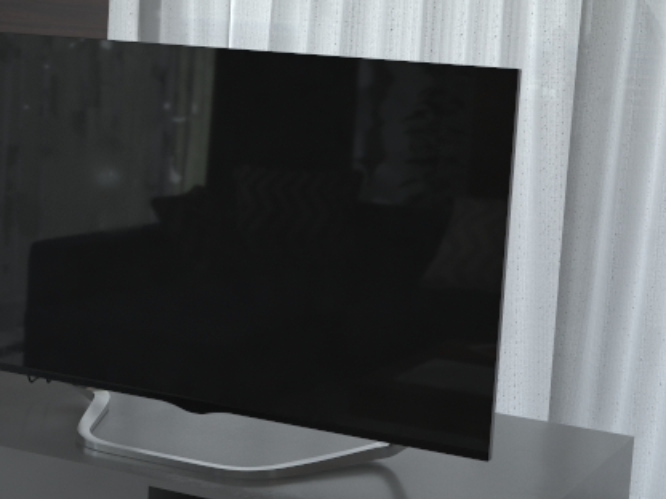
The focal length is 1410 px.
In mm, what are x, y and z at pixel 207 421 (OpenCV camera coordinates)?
(-264, 363, 3022)

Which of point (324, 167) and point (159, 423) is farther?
point (159, 423)

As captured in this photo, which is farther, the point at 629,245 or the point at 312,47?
the point at 312,47

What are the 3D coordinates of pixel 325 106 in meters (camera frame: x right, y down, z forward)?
(-0.01, -0.26, 2.61)

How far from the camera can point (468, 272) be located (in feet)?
8.25

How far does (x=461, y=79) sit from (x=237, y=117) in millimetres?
463

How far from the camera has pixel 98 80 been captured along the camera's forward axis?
9.29ft

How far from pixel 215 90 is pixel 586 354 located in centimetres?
155

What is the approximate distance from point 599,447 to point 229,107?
1066 mm

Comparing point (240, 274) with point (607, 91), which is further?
point (607, 91)

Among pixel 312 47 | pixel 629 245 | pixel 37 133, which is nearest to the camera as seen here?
pixel 37 133

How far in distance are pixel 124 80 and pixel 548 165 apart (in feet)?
4.71

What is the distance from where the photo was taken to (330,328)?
8.69ft

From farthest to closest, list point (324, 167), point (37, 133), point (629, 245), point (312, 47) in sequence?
point (312, 47) → point (629, 245) → point (37, 133) → point (324, 167)

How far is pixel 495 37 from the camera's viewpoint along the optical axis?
12.8 feet

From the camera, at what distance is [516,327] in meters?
3.93

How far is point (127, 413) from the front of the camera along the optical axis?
10.0ft

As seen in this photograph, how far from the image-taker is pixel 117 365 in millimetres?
2875

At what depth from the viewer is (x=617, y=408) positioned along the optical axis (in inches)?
150

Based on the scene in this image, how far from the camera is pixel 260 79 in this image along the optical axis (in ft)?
8.75

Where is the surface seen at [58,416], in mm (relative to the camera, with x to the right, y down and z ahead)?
(-569, 347, 2995)

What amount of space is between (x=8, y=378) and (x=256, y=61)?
1.09m

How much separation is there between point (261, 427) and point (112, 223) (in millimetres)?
536
